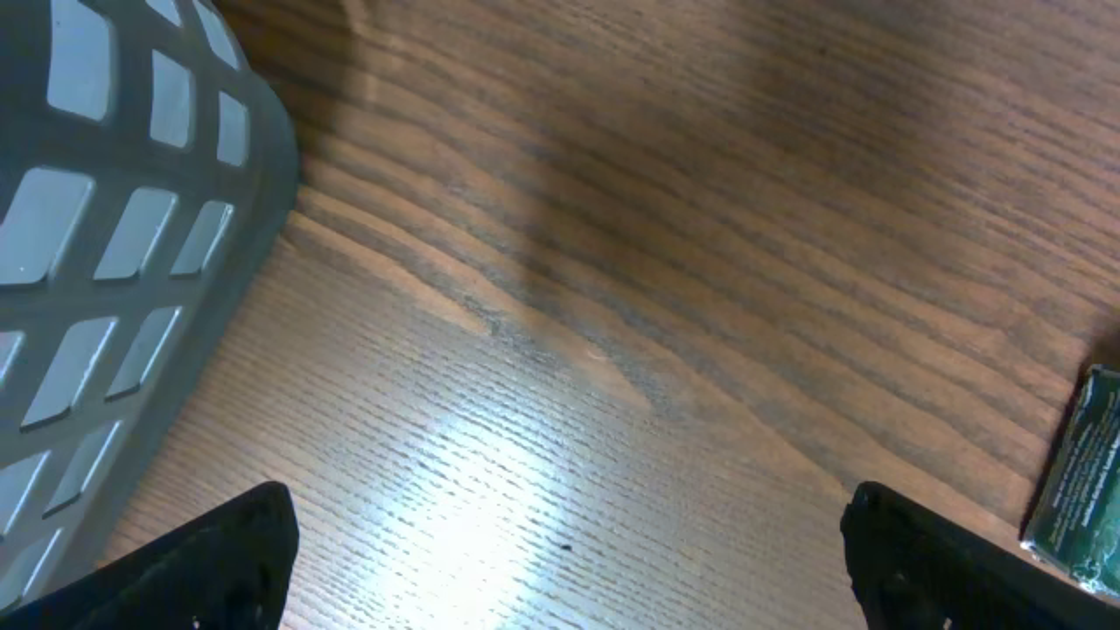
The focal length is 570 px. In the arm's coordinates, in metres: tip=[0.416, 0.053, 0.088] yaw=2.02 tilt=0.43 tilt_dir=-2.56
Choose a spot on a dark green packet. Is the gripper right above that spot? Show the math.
Dark green packet: at (1071, 534)
Going straight down, the gripper lands at: (580, 406)
Gap right in the picture ≈ 0.151 m
Gap up in the picture ≈ -0.034 m
Picture right, in the arm's axes = (cos(yaw), sin(yaw)) = (cos(2.02), sin(2.02)) = (-0.434, 0.901)
Picture up, in the arm's axes = (-sin(yaw), cos(yaw)) = (-0.901, -0.434)
Move = gap right · picture right + gap up · picture up = 0.151 · (-0.434, 0.901) + (-0.034) · (-0.901, -0.434) = (-0.035, 0.151) m
Target = tip + move = (0.416, 0.053) + (-0.035, 0.151) = (0.381, 0.204) m
Length of the move = √((-0.035)² + 0.151²) = 0.155 m
Lined up (within 0.02 m)? 0.155 ≥ 0.02, so no
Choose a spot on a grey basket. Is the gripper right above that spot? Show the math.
Grey basket: at (149, 140)
Going straight down, the gripper lands at: (580, 406)
Gap right in the picture ≈ -0.090 m
Gap up in the picture ≈ 0.069 m
Picture right, in the arm's axes = (cos(yaw), sin(yaw)) = (cos(2.02), sin(2.02)) = (-0.434, 0.901)
Picture up, in the arm's axes = (-sin(yaw), cos(yaw)) = (-0.901, -0.434)
Move = gap right · picture right + gap up · picture up = -0.090 · (-0.434, 0.901) + 0.069 · (-0.901, -0.434) = (-0.023, -0.111) m
Target = tip + move = (0.416, 0.053) + (-0.023, -0.111) = (0.393, -0.058) m
Length of the move = √((-0.023)² + (-0.111)²) = 0.113 m
Lined up (within 0.02 m)? 0.113 ≥ 0.02, so no
